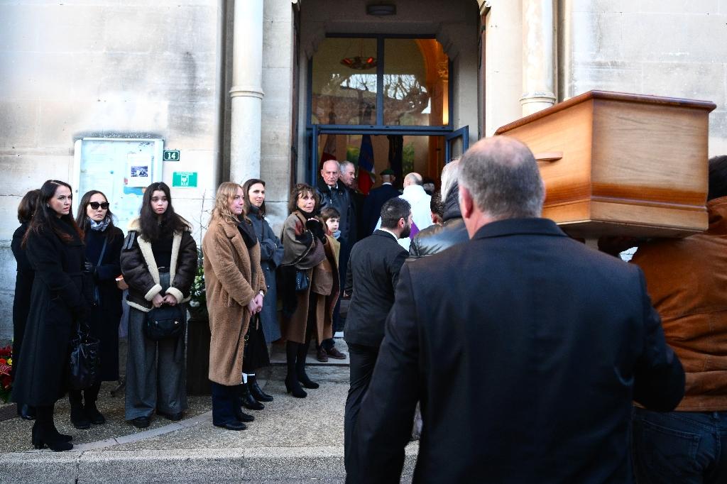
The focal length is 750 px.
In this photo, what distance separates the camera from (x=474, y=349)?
6.05 feet

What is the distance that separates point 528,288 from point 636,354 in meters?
0.37

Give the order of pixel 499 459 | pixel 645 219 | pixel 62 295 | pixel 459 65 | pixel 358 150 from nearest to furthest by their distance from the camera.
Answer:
pixel 499 459 → pixel 645 219 → pixel 62 295 → pixel 459 65 → pixel 358 150

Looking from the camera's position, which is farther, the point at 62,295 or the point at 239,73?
the point at 239,73

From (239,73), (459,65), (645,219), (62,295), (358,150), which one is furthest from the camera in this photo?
(358,150)

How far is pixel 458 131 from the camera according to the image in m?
10.8

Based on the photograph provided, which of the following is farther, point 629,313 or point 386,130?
point 386,130

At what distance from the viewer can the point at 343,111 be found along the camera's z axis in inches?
496

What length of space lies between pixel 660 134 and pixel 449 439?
1474mm

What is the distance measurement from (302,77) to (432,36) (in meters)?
2.38

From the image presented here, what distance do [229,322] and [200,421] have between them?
36.6 inches

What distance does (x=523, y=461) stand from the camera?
1822 millimetres

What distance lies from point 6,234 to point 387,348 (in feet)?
26.3

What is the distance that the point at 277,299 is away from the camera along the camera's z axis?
7520 mm

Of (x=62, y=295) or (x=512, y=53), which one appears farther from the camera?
(x=512, y=53)

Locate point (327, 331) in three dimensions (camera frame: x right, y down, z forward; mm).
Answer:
(-383, 951, 7953)

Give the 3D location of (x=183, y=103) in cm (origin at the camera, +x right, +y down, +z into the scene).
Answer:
(-212, -164, 879)

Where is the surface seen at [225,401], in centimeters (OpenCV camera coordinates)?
(-114, 132, 617)

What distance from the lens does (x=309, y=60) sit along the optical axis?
1216 centimetres

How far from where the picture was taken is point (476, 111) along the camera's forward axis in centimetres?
1175

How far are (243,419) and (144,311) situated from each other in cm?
124

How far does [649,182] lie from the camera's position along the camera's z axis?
269cm

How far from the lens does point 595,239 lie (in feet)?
11.0
